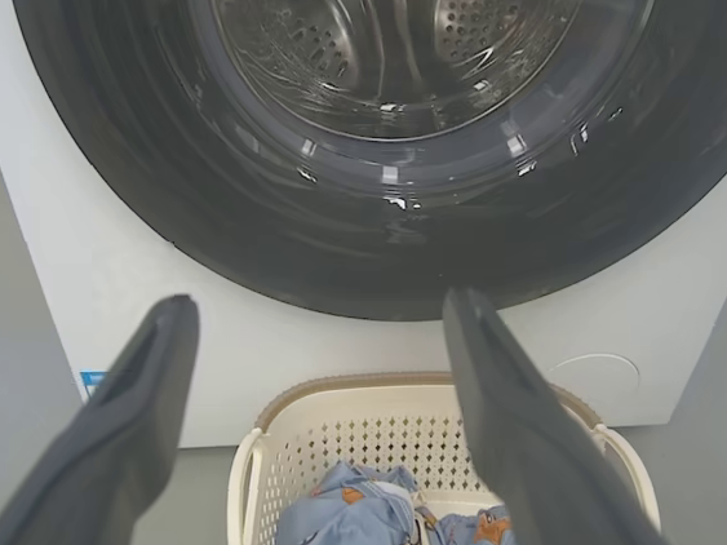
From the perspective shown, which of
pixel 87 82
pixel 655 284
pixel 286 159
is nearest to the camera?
pixel 87 82

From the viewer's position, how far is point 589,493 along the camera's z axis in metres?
0.076

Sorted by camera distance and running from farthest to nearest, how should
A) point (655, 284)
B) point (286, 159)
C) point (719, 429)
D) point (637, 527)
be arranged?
1. point (719, 429)
2. point (655, 284)
3. point (286, 159)
4. point (637, 527)

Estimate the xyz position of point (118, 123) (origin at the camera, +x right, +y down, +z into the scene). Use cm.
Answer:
(-15.4, -9.3, 38.8)

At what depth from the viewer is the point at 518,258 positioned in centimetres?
47.5

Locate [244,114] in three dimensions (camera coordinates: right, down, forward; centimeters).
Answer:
(-8.3, -11.0, 43.6)

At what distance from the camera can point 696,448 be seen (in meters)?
0.675

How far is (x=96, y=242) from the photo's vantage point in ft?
1.578

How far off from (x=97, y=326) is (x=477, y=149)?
0.342 m

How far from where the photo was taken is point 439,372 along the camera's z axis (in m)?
0.572

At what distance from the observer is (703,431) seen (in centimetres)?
69.0

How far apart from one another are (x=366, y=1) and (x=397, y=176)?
13.1 cm

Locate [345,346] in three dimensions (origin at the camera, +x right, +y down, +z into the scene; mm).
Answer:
(-16, 64, 569)

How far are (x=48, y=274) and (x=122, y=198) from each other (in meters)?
0.125

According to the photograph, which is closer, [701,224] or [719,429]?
[701,224]

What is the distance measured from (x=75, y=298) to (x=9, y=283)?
416mm

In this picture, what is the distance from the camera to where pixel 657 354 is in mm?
603

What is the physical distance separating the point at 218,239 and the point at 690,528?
49.2 centimetres

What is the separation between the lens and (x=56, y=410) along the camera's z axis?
687 millimetres

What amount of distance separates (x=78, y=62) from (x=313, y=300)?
0.765 ft

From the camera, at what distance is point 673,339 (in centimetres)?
59.3

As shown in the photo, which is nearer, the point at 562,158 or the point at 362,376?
the point at 562,158
